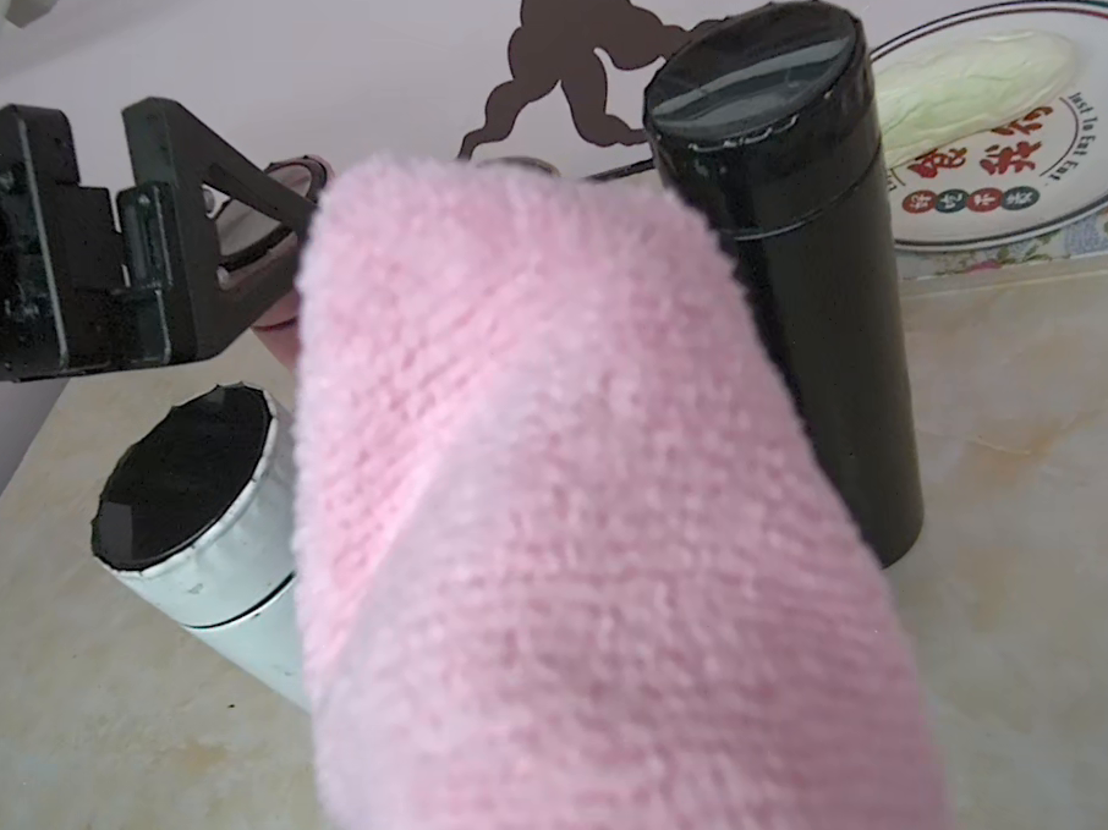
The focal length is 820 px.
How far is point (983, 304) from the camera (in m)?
0.429
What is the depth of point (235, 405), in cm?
24.3
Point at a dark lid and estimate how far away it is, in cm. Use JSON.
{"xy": [757, 110], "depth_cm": 22.4}
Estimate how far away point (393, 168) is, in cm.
7.4
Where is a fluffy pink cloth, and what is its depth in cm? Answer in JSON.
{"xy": [626, 758], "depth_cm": 5.3}
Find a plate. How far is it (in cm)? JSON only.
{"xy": [1051, 166], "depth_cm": 44.6}
